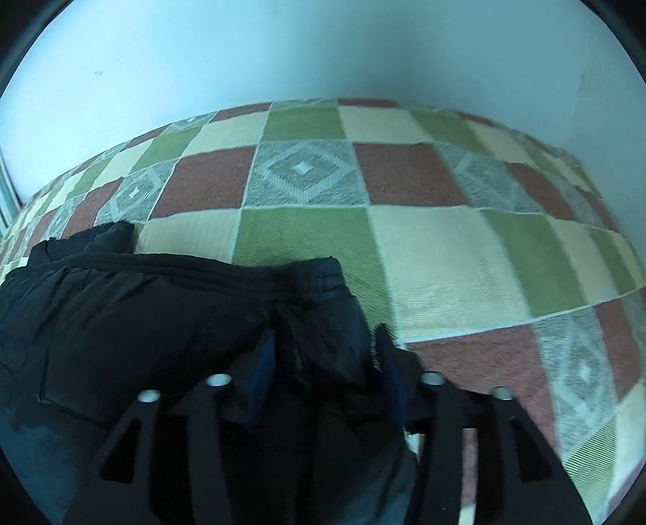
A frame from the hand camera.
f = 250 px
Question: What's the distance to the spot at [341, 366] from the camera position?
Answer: It's 10.3 centimeters away.

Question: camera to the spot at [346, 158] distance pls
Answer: Roughly 22.1 centimeters from the viewpoint.

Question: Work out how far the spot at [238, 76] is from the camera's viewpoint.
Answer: I'd estimate 30.4 centimeters.

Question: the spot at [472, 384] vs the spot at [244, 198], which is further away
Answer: That would be the spot at [244, 198].

